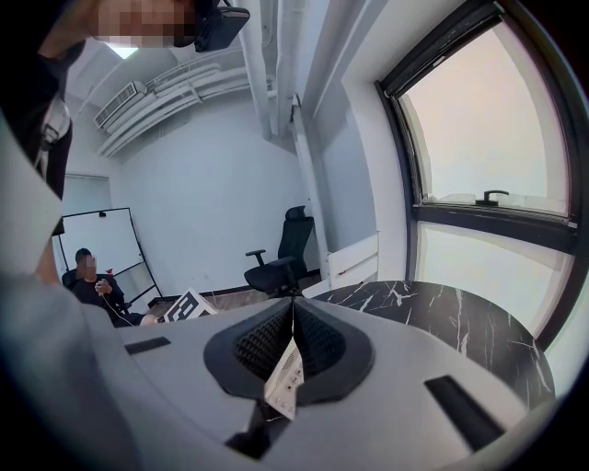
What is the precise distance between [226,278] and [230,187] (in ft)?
4.338

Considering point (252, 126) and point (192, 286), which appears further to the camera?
point (192, 286)

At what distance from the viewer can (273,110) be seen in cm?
120.7

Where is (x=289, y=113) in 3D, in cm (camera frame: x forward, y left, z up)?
(112.5, 6.2, 118.7)

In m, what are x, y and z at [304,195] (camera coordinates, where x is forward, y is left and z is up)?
(1.811, -0.113, 0.507)

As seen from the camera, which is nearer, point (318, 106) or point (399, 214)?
point (399, 214)

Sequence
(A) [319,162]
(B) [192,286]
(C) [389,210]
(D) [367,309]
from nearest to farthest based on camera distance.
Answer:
(D) [367,309] → (C) [389,210] → (A) [319,162] → (B) [192,286]

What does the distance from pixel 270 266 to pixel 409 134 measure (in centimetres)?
165.7

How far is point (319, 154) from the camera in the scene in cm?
143.7

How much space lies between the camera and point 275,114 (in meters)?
1.240

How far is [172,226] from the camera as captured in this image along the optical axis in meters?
1.716

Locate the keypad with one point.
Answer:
[283, 384]

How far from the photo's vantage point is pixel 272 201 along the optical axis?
179.2cm

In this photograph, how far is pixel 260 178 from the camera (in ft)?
5.672

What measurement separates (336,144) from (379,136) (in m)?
0.402

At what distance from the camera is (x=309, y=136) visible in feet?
4.668

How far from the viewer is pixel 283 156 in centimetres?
170.4

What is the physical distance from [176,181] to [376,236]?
8.239 feet
